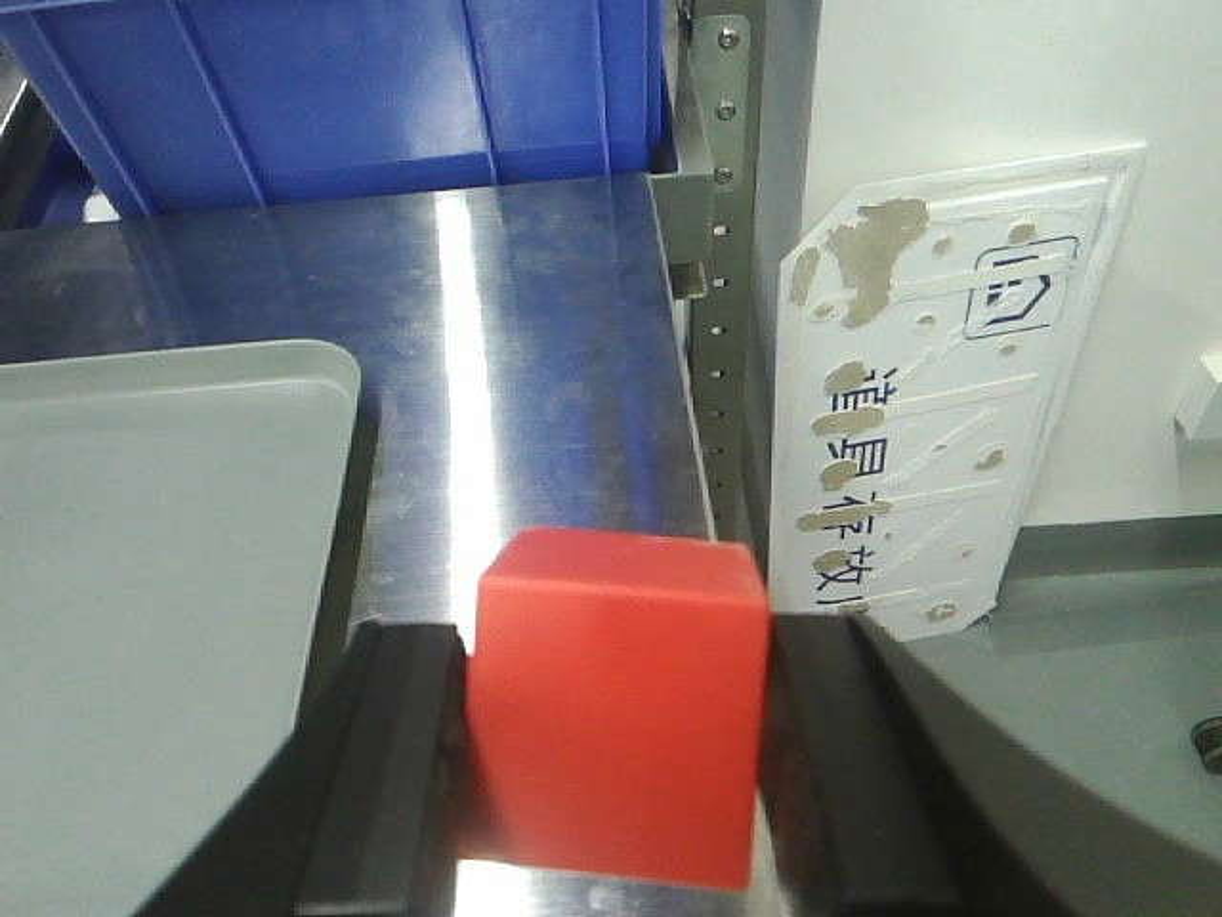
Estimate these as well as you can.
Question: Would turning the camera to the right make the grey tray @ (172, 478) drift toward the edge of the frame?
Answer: yes

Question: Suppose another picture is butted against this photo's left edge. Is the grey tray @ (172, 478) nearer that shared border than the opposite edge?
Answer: yes

